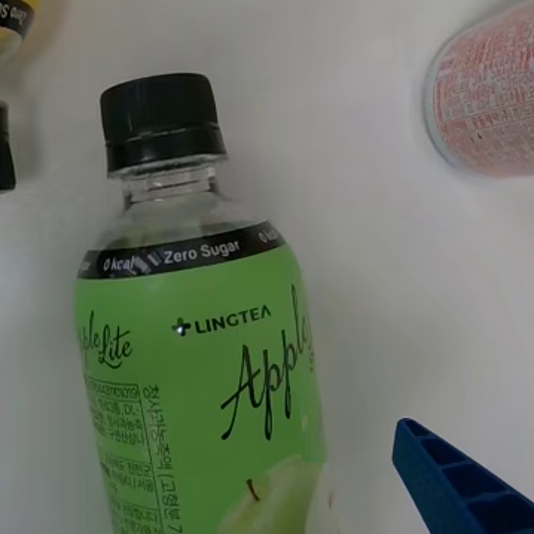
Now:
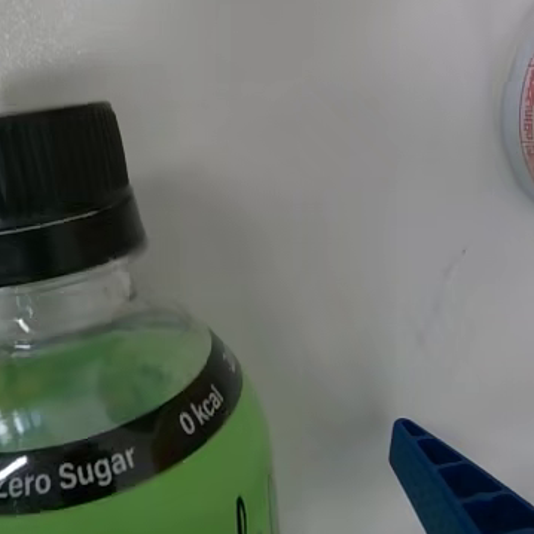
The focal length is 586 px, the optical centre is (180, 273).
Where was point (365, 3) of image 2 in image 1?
[332, 51]
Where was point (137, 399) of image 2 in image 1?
[235, 222]
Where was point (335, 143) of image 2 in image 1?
[320, 133]
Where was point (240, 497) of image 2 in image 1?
[293, 285]
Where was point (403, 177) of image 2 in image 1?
[364, 155]
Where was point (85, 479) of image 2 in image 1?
[215, 253]
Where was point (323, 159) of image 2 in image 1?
[313, 143]
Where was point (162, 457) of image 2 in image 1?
[252, 248]
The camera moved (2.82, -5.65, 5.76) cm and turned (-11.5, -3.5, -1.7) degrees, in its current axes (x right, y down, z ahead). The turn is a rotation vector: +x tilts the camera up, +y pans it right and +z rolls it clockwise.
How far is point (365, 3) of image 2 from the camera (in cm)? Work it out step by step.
In image 1: (332, 51)
Lens distortion: small
Without the rotation = (332, 51) rotated by (11.5, 3.5, 1.7) degrees = (399, -97)
Shift in y = -97 − 3 = -100 px
Pixels from centre = -97 − 273 = -370 px
Depth = (focal length × move down − pixels from centre × move ahead) ÷ shift = (586 × (-5.65) − (-370) × 5.76) ÷ (-100) = (-3310.9 − (-2131.2)) ÷ (-100) = -1179.7 ÷ (-100) = 11.8 cm
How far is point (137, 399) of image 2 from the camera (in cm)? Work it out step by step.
In image 1: (235, 222)
Lens distortion: small
Without the rotation = (235, 222) rotated by (11.5, 3.5, 1.7) degrees = (278, 101)
Shift in y = 101 − 399 = -298 px
Pixels from centre = 101 − 273 = -172 px
Depth = (focal length × move down − pixels from centre × move ahead) ÷ shift = (586 × (-5.65) − (-172) × 5.76) ÷ (-298) = (-3310.9 − (-990.72)) ÷ (-298) = -2320.18 ÷ (-298) = 7.8 cm
